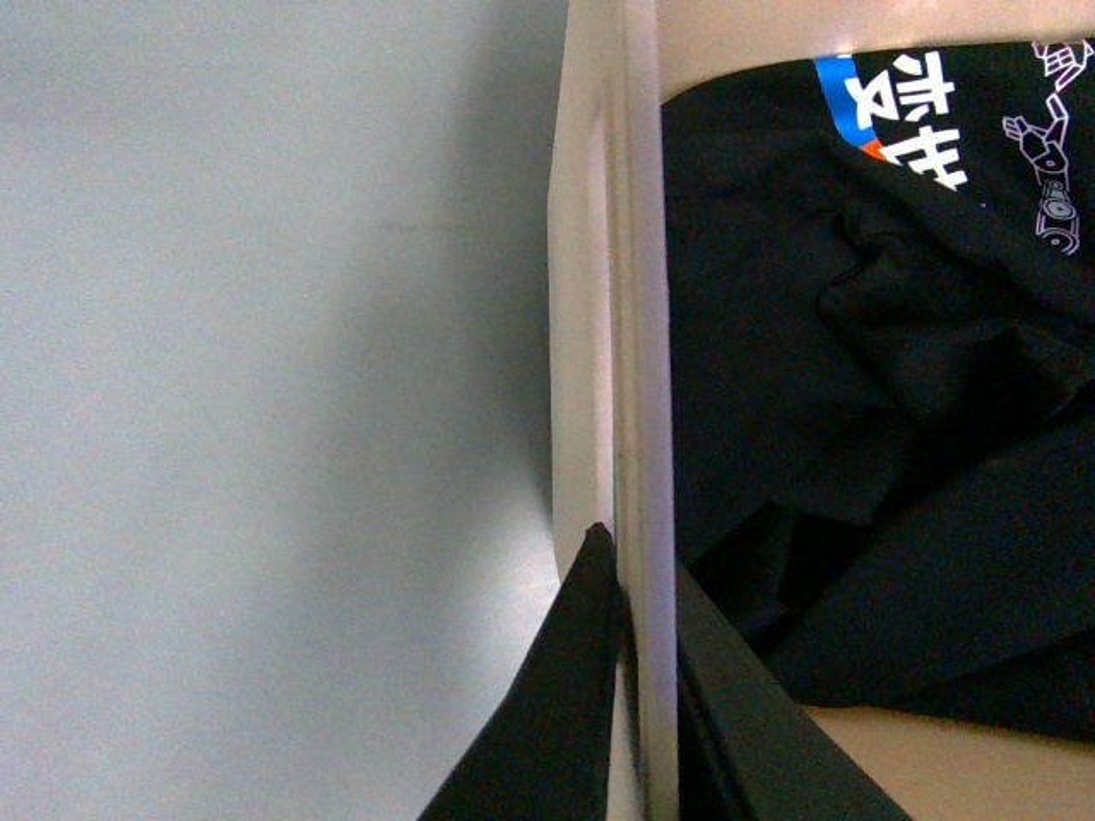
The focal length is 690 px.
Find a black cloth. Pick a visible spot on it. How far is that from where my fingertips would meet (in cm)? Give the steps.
Where the fingertips would meet: pixel (615, 544), depth ≈ 10.2 cm
Black cloth: pixel (883, 594), depth ≈ 21.8 cm
Forward = object depth - fingertip depth = 21.8 - 10.2 = 11.6 cm
Right of the fingertips ≈ 9.8 cm
Down from the fingertips ≈ 3.7 cm
Distance = √(forward² + right² + down²) = √(11.6² + 9.8² + 3.7²) = 15.6 cm
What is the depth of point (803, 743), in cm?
6.2
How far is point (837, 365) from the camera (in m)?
0.23
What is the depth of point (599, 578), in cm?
8.4
